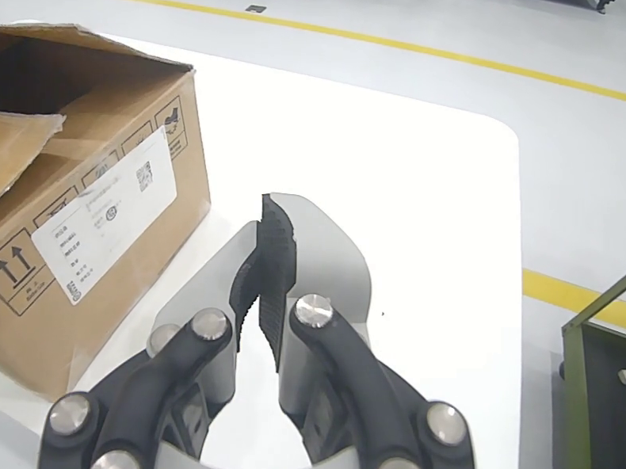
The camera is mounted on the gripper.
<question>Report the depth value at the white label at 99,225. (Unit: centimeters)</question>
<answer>It's about 26.7 centimeters away.</answer>
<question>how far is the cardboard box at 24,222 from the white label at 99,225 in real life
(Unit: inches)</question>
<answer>Best guess: 2.3 inches.</answer>
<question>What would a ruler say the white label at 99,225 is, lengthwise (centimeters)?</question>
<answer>Somewhere around 12.4 centimeters.</answer>
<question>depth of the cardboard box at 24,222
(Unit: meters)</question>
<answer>0.212 meters or so.</answer>
